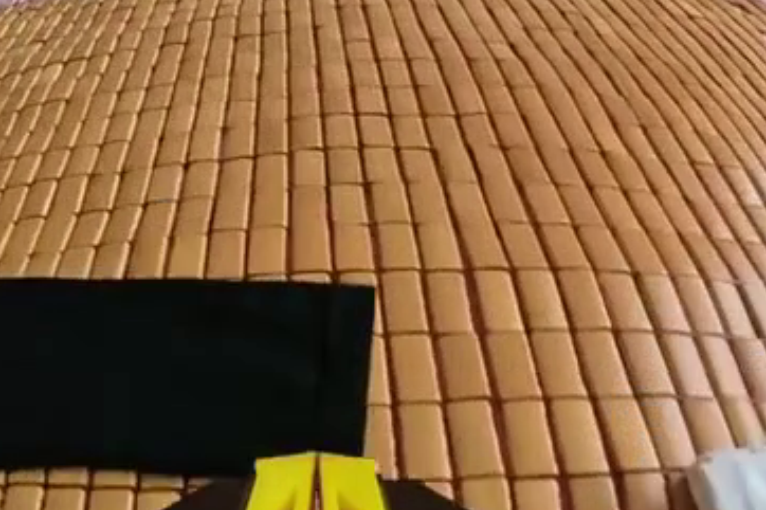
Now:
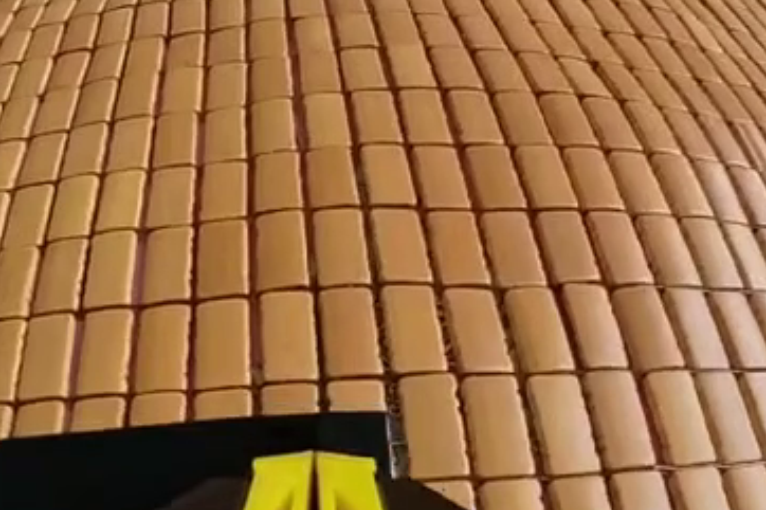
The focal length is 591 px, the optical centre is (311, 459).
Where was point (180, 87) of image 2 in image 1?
[249, 63]
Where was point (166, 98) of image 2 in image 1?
[240, 68]
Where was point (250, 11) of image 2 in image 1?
[293, 23]
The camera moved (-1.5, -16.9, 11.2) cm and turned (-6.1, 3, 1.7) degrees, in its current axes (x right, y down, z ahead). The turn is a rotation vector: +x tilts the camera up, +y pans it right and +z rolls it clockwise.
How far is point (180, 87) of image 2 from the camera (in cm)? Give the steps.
Match in image 1: (249, 63)
Lens distortion: too large to triangulate
Depth by eye ≈ 26.0 cm
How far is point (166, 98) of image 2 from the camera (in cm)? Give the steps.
Match in image 1: (240, 68)
Lens distortion: too large to triangulate
Depth by eye ≈ 25.8 cm
